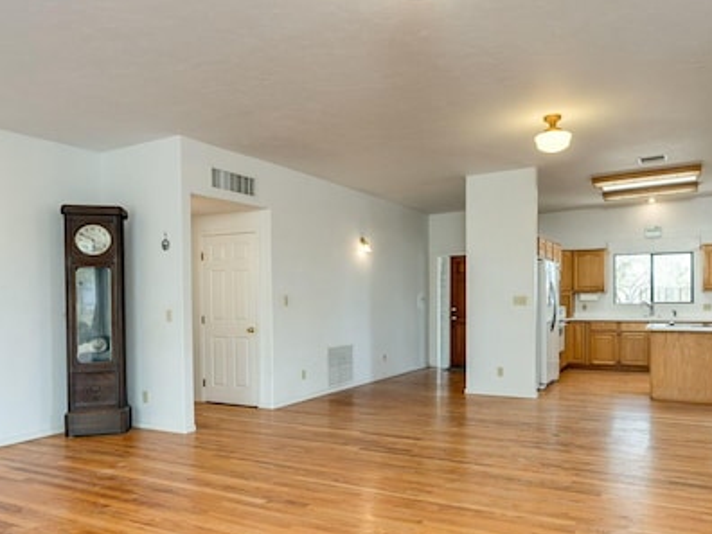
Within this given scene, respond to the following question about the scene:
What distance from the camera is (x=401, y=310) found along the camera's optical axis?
8.89 m

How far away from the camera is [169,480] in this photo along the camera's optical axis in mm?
3864

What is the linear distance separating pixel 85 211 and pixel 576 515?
4.82 meters

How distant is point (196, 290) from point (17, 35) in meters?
3.81

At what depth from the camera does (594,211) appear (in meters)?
9.18

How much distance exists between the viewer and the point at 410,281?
9.19 metres

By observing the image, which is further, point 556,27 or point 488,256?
point 488,256

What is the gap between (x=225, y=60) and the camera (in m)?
3.61

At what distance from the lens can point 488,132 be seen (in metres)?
4.98

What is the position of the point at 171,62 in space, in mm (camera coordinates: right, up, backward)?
(-1173, 1320, -3649)

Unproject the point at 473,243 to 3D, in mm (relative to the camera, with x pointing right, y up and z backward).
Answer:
(1500, 291, -6716)

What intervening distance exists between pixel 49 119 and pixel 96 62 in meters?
1.49

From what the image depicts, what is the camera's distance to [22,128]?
5106 mm

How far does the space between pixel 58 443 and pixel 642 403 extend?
238 inches

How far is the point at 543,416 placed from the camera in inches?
213

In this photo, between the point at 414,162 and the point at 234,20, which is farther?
the point at 414,162

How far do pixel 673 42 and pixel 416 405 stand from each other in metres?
4.43

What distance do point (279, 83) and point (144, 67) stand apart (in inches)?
34.4

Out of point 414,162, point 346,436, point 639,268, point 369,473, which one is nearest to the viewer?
point 369,473

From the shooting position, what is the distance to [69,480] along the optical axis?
3963mm

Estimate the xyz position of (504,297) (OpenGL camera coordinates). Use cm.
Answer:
(184, -38, -650)

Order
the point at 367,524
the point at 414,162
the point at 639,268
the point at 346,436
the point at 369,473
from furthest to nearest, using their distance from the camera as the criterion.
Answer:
the point at 639,268 > the point at 414,162 > the point at 346,436 > the point at 369,473 > the point at 367,524
